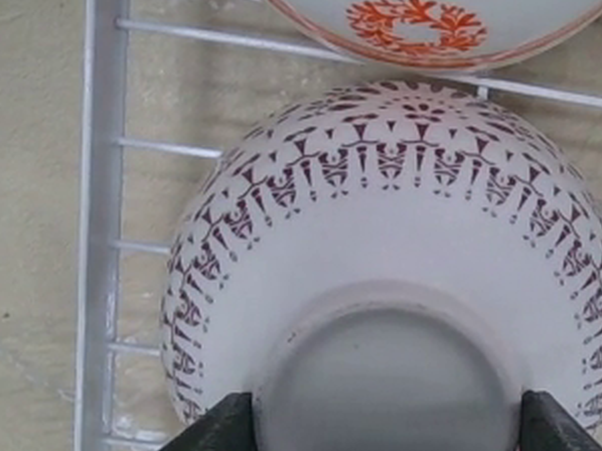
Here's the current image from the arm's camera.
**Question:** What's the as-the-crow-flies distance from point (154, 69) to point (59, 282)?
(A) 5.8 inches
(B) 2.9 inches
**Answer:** B

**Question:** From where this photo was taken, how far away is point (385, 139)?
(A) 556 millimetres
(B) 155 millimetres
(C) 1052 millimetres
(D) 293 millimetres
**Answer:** B

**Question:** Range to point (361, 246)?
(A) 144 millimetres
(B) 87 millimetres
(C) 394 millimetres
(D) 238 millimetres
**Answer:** A

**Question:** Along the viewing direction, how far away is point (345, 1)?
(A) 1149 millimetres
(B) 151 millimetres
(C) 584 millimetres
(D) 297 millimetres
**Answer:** B

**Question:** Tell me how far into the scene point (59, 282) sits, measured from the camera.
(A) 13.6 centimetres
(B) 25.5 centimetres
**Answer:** B

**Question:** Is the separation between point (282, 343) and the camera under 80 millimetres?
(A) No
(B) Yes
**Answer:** A

